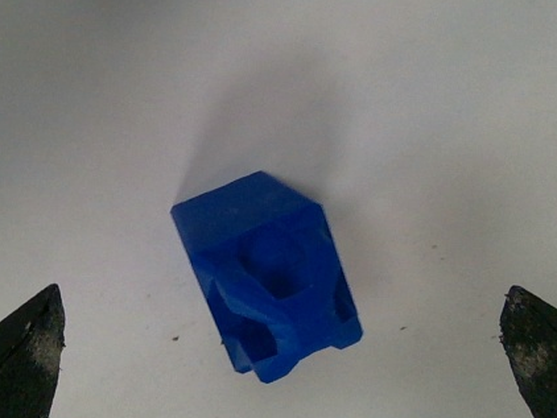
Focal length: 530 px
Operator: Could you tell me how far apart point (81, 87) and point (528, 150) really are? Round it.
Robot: Approx. 22 cm.
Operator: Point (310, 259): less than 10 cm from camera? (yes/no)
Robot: No.
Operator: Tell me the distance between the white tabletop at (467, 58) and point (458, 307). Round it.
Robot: Approx. 13 cm.
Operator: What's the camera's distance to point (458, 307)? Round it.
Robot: Approx. 29 cm.
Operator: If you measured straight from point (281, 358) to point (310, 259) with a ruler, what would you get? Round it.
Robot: Approx. 3 cm.
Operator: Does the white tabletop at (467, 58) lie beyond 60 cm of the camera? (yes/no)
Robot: No.
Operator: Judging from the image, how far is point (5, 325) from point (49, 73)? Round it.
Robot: Approx. 14 cm.
